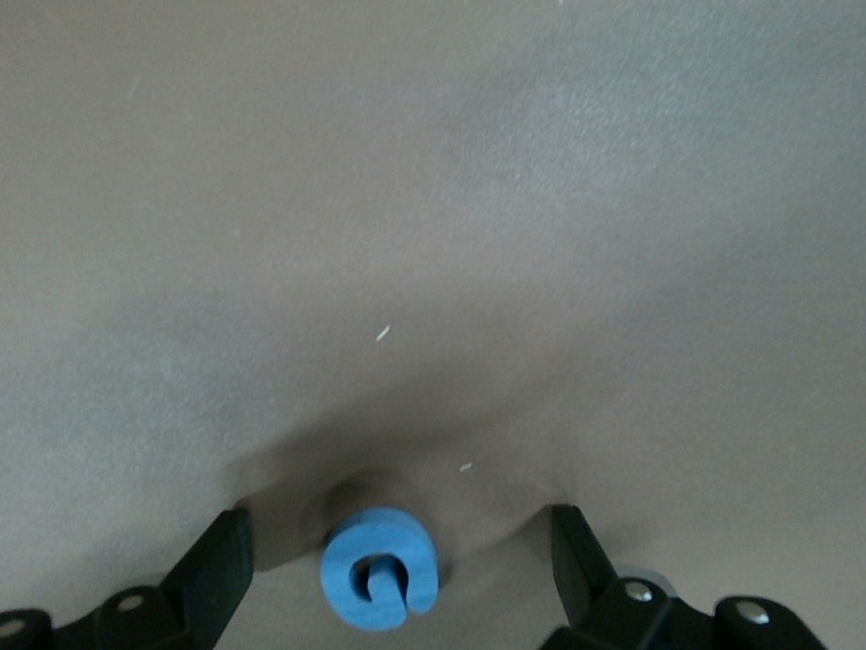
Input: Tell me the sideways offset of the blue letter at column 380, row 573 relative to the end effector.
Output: left by 0.4 centimeters
